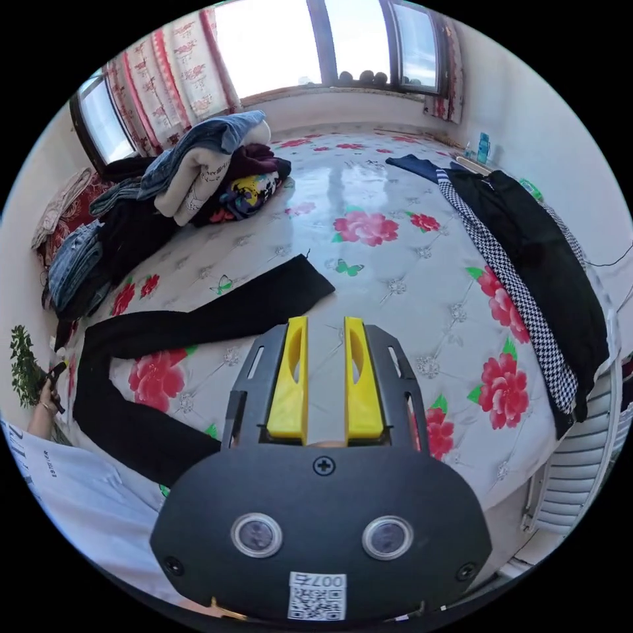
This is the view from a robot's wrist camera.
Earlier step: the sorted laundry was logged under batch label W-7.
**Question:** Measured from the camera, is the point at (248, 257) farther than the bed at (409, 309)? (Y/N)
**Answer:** Y.

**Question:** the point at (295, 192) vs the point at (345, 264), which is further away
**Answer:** The point at (295, 192).

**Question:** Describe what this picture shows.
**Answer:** A gripper with yellow-lined jaws is held over a white, flower-patterned surface with a black garment in front of it, a pile of clothes on the left, more clothing on the right and windows behind.

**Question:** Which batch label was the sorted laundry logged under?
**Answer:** W-7

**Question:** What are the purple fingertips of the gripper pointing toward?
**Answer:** The fingertips are yellow, not purple; they point toward the flowered surface.

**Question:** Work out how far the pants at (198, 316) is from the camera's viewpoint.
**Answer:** 0.354 meters.

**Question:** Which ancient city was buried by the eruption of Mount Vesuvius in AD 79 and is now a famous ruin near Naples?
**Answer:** Pompeii

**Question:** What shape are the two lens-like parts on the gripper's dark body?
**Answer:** Round

